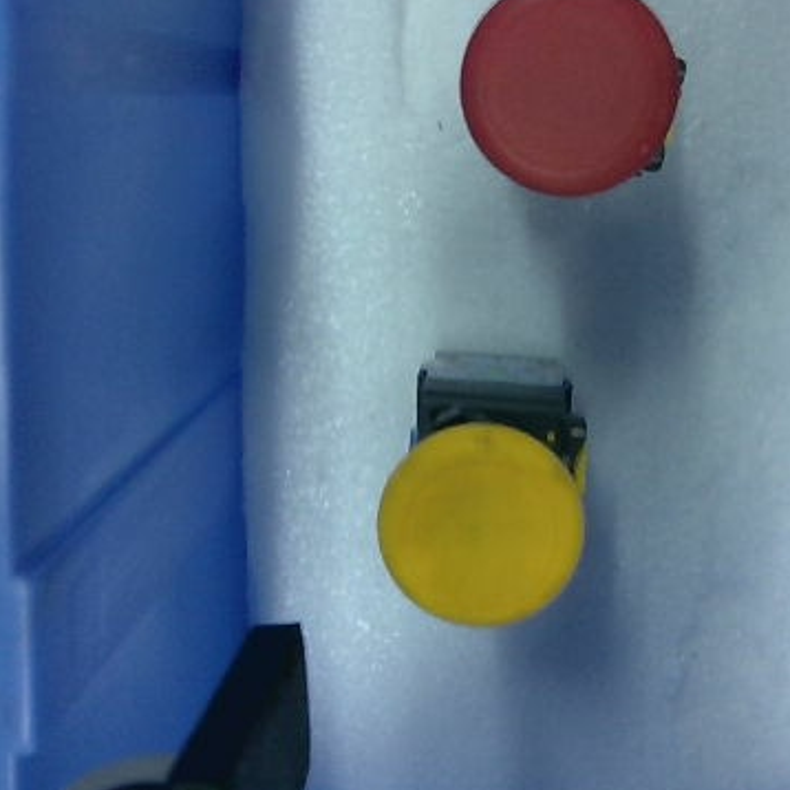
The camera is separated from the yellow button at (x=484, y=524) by 19.5 centimeters.
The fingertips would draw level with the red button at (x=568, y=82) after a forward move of 2.3 centimeters.
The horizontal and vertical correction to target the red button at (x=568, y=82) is 0.6 centimeters left and 8.9 centimeters up.
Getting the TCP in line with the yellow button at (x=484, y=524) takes 2.1 centimeters left and 0.7 centimeters up.
